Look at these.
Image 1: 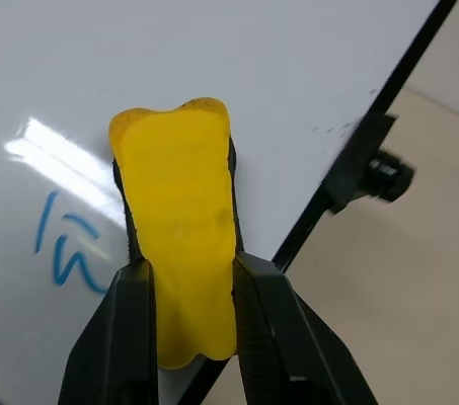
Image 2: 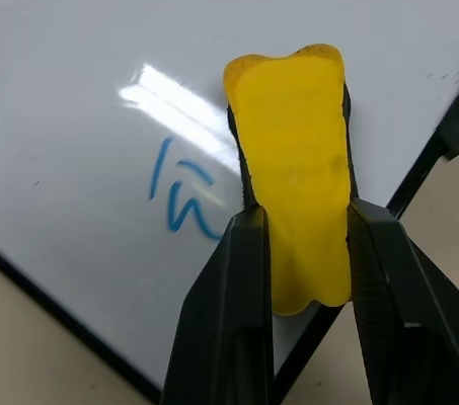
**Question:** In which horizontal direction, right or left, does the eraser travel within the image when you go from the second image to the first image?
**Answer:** left

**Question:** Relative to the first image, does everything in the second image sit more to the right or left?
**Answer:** right

